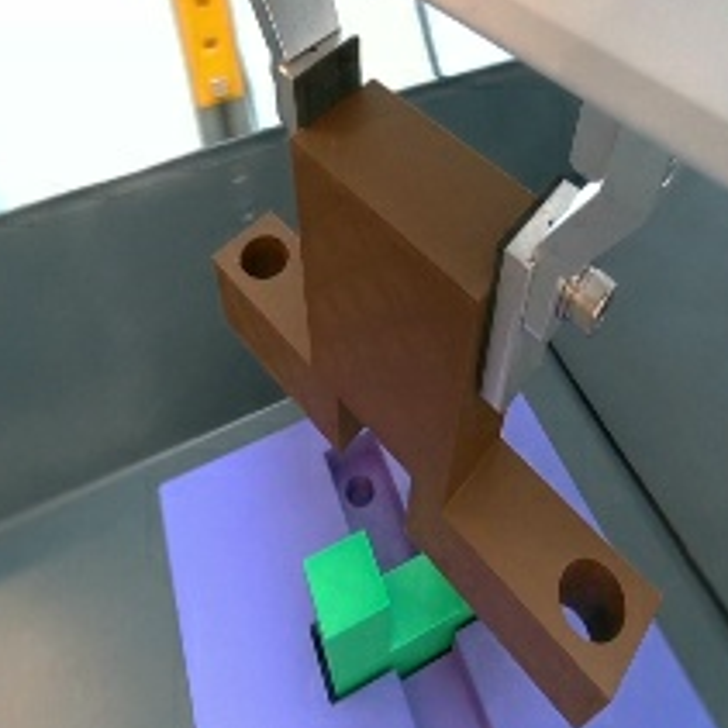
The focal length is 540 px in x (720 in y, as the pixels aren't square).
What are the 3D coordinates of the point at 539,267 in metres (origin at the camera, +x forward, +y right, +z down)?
(0.104, 0.034, -0.014)

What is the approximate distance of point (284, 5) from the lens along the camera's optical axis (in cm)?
12.9

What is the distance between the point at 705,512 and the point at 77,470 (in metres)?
0.426

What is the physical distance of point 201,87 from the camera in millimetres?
364

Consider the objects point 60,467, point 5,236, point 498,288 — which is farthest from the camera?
point 60,467

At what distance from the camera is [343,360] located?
0.556 feet

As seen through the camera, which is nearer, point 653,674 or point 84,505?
point 653,674

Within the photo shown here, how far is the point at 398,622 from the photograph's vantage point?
0.268 m

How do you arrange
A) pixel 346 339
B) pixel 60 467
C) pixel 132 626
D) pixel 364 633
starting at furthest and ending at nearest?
pixel 60 467
pixel 132 626
pixel 364 633
pixel 346 339

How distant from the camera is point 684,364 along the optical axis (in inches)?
14.10

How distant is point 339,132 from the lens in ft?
0.450

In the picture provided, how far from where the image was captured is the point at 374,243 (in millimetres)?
128

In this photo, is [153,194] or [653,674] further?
[153,194]

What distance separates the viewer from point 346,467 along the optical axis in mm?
349

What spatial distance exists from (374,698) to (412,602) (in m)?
0.040

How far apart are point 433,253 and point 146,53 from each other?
1.300 ft

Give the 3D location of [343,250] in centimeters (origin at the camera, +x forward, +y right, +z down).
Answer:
(14.0, -0.5, -2.2)

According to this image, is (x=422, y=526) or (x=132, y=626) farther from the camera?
(x=132, y=626)

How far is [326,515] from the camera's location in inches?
12.28

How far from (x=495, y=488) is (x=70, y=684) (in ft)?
0.945

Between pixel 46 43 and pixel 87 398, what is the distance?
23.5cm

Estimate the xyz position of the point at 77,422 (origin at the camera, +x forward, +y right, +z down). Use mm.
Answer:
(368, -194, 30)

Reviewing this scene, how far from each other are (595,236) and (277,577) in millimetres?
239
